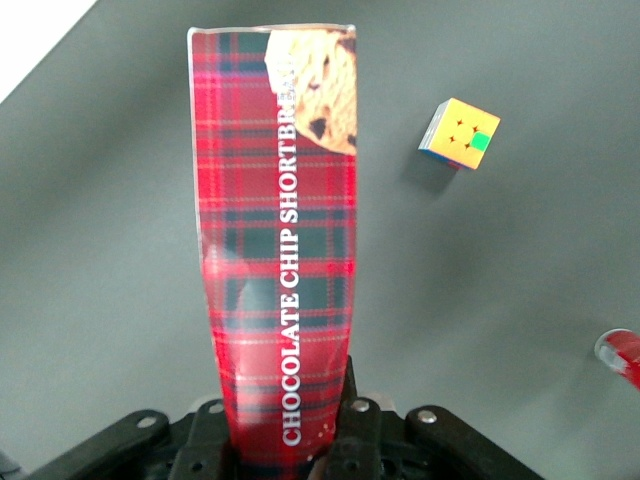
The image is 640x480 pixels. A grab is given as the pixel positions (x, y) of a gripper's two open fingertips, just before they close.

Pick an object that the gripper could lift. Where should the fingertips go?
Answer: [[431, 168], [480, 104]]

